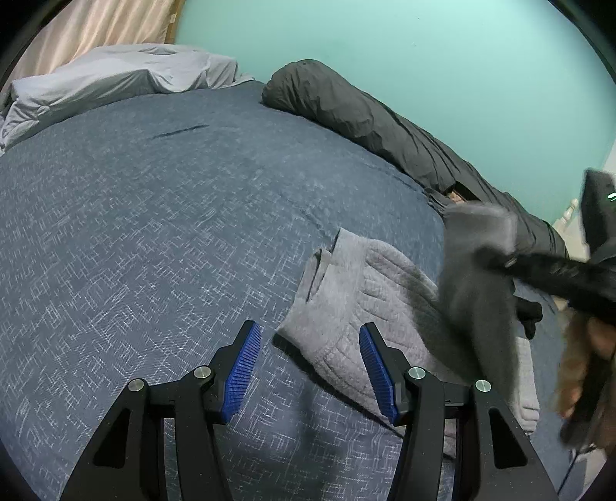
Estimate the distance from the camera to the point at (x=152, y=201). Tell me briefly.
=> The point at (x=152, y=201) sits 9.5 inches from the camera.
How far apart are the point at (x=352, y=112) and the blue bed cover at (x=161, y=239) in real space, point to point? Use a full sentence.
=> As the crow flies, the point at (x=352, y=112) to the blue bed cover at (x=161, y=239) is 31.2 inches.
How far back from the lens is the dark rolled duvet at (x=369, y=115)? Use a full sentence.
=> From the look of it, the dark rolled duvet at (x=369, y=115) is 29.0 inches from the camera.
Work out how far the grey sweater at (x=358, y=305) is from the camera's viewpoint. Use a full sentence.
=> The scene depth at the grey sweater at (x=358, y=305) is 8.8 inches.
